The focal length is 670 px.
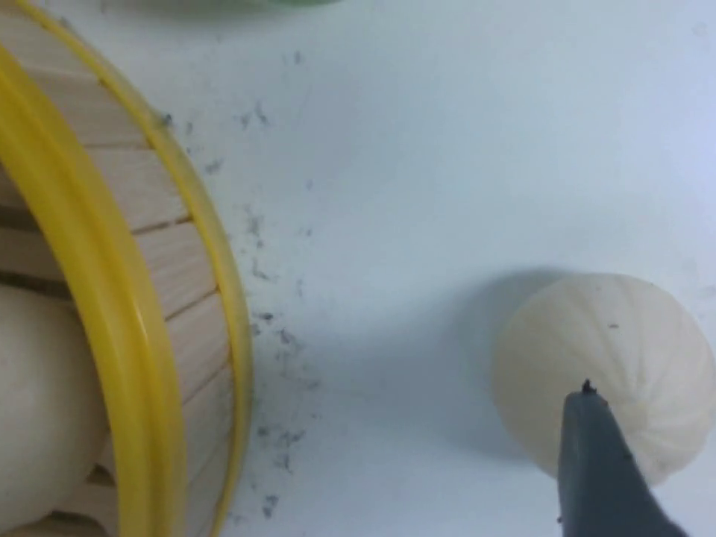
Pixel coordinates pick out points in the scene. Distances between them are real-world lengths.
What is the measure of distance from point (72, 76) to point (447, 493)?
0.457 ft

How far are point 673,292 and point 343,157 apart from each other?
0.305 ft

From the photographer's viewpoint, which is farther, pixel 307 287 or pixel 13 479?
pixel 307 287

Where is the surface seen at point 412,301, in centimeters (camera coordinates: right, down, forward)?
(1.5, 0.9, 18.1)

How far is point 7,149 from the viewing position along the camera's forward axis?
0.120 metres

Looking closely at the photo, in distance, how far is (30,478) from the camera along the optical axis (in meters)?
0.135

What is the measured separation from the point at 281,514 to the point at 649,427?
0.347ft

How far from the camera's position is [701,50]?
0.538 ft

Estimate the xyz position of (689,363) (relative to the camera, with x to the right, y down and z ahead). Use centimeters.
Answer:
(7.2, 2.1, 14.3)

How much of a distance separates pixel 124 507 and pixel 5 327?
1.68 inches

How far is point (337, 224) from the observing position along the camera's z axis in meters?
0.181

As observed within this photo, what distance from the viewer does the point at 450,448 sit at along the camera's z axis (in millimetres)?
184

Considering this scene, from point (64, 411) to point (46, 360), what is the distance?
0.035ft

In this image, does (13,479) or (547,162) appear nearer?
(13,479)

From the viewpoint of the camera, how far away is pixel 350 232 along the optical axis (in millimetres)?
181

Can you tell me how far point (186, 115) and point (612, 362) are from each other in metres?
0.124

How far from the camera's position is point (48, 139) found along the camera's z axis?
0.400 ft

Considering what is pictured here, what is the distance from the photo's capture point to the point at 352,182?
0.179 m

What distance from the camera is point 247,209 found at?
0.184 meters

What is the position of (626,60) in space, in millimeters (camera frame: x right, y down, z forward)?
(67, -52, 167)

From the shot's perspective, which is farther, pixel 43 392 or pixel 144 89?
pixel 144 89
